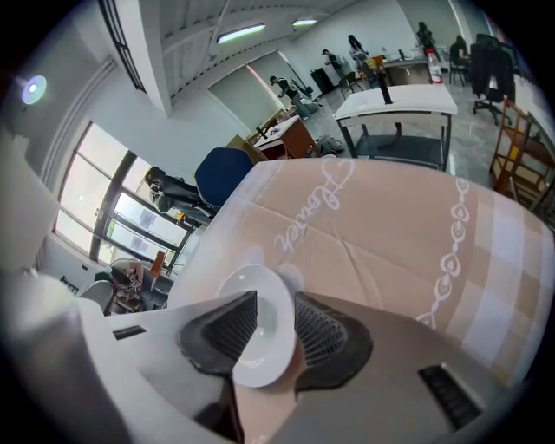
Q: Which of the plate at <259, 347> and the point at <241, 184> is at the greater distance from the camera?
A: the point at <241, 184>
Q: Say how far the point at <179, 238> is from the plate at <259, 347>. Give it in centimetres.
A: about 414.6 cm
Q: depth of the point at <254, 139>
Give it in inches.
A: about 115.3 in
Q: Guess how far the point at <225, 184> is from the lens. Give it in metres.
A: about 0.867 m
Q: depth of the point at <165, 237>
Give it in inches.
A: about 116.6 in
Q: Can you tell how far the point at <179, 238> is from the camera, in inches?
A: about 125.8 in
